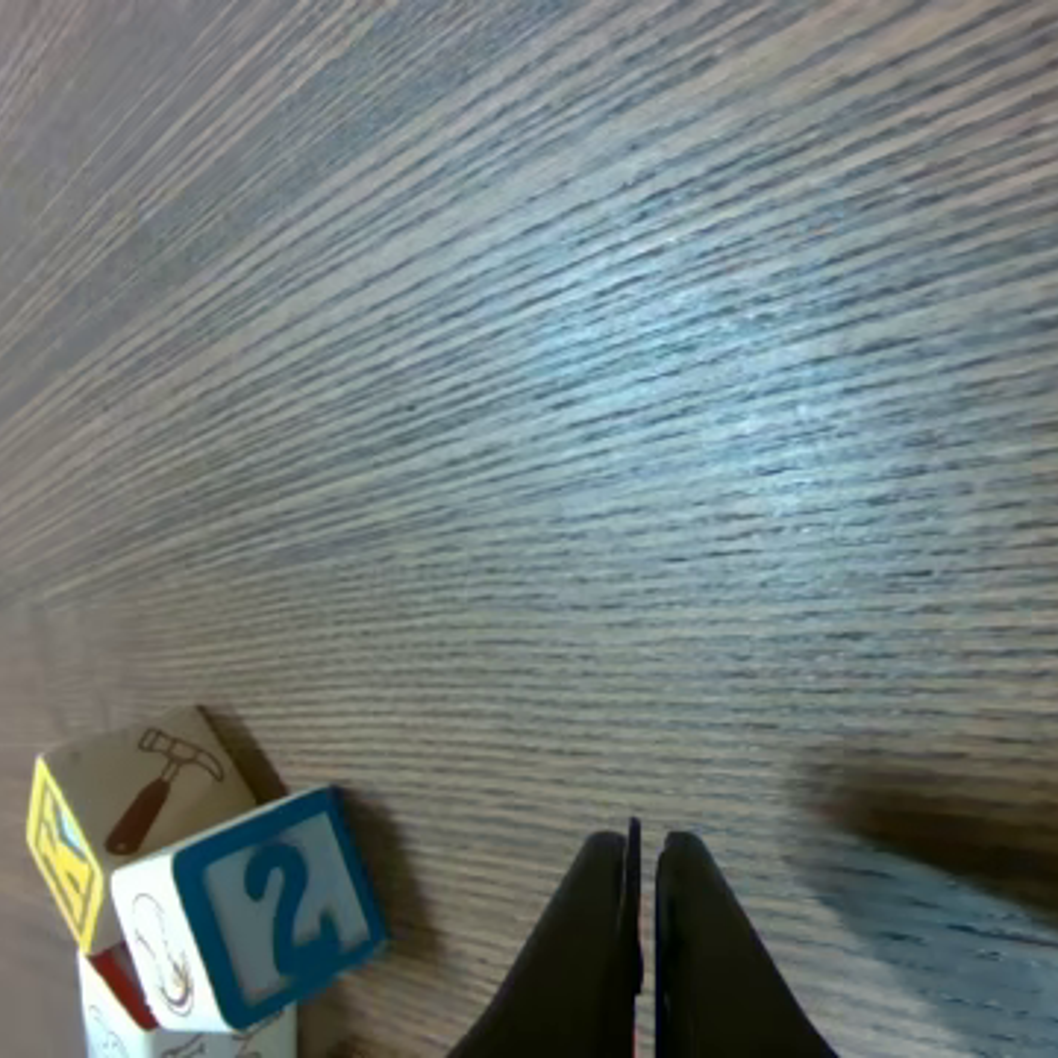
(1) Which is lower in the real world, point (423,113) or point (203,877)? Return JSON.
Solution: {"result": "point (423,113)"}
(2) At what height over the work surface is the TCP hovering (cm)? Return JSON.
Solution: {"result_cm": 1.8}
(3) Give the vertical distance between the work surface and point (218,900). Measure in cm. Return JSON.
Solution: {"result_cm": 2.4}
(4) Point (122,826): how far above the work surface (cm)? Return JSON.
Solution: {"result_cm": 2.4}
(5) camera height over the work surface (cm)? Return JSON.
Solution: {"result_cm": 8.3}
